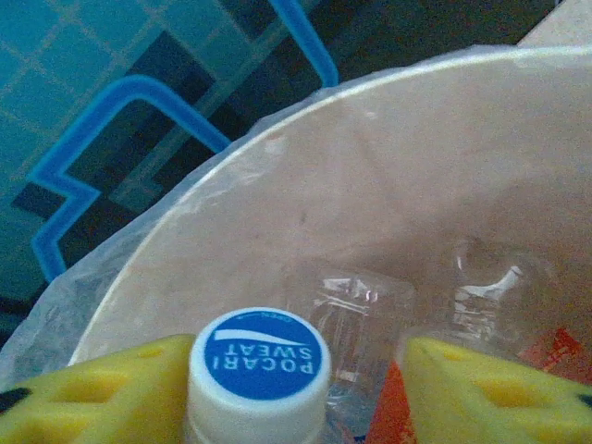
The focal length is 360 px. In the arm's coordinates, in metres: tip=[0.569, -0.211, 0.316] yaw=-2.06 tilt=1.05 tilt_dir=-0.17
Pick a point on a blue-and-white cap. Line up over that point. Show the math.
Blue-and-white cap: pixel (260, 359)
Spot straight below the gripper: (300, 353)
Gap right in the image ≈ 0.004 m
Gap up in the image ≈ -0.005 m
Image right, in the arm's axes = (cos(yaw), sin(yaw)) = (cos(-2.06), sin(-2.06)) = (-0.470, -0.883)
Image up, in the arm's axes = (-sin(yaw), cos(yaw)) = (0.883, -0.470)
Move = gap right × image right + gap up × image up = 0.004 × (-0.470, -0.883) + (-0.005) × (0.883, -0.470) = (-0.006, -0.001) m
New position = tip + move = (0.569, -0.211) + (-0.006, -0.001) = (0.563, -0.212) m
Length of the move = √((-0.006)² + (-0.001)²) = 0.006 m
Lined up already (within 0.02 m)? 0.006 < 0.02, so yes
